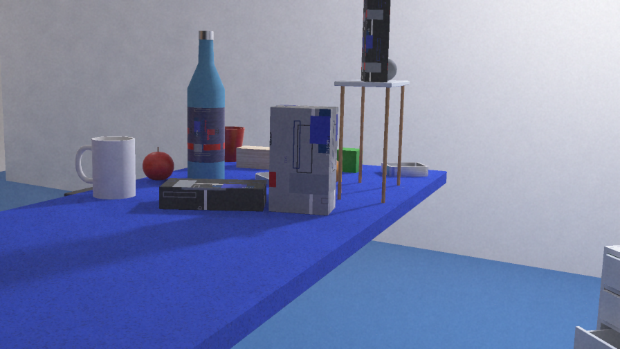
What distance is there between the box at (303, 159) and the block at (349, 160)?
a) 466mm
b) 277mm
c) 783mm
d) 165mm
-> a
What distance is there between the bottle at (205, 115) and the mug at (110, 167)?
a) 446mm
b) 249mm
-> b
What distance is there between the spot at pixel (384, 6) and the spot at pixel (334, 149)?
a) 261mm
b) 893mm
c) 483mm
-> a
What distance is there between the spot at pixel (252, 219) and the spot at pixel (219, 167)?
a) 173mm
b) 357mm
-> b
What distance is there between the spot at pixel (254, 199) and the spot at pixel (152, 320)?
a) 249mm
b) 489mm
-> b
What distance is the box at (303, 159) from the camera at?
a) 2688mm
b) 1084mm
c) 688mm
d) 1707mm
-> b
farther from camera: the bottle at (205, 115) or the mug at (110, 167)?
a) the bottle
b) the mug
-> a
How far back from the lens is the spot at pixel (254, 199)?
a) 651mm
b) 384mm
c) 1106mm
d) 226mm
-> c
